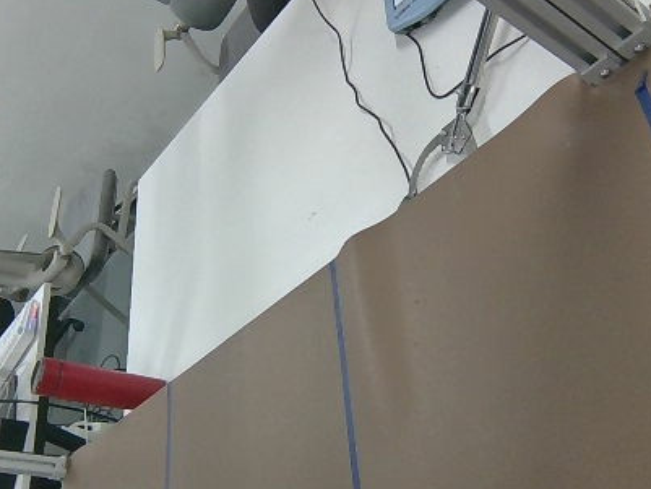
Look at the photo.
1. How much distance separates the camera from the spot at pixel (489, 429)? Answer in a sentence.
The spot at pixel (489, 429) sits about 623 millimeters away.
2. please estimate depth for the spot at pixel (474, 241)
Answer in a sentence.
It's about 699 millimeters away.
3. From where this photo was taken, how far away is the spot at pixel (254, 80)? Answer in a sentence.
That's 1444 millimeters.
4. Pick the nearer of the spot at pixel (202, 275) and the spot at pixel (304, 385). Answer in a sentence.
That would be the spot at pixel (304, 385).
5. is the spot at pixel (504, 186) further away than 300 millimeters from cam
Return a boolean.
True
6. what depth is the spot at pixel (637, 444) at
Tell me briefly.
515 millimeters.
